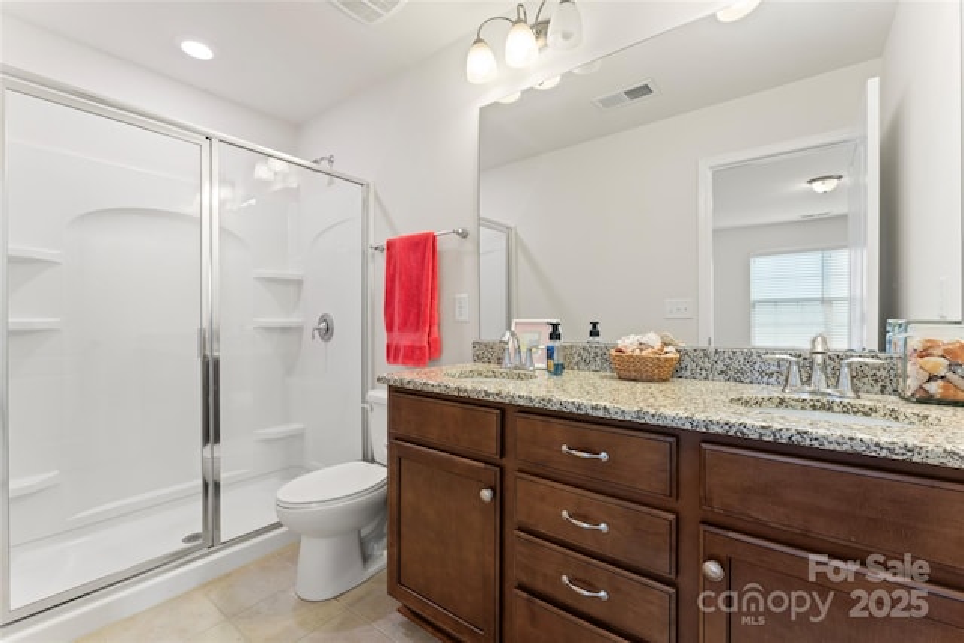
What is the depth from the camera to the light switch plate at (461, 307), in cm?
203.1
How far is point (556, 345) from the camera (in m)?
1.611
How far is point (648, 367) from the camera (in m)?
1.324
